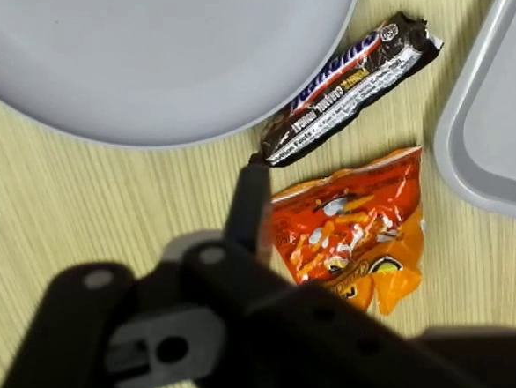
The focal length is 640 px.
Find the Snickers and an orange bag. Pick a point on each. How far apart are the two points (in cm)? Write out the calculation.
Snickers: pixel (353, 92), depth ≈ 37.9 cm
Orange bag: pixel (362, 223), depth ≈ 40.2 cm
Gap in the image plane ≈ 8.2 cm
Depth gap = 40.2 - 37.9 = 2.3 cm
Distance = sqrt(gap in the image plane^2 + depth gap^2) = sqrt(8.2^2 + 2.3^2) = 8.5 cm
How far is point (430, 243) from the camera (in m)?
0.461
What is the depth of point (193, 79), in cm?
39.7
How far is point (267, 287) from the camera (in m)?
0.102
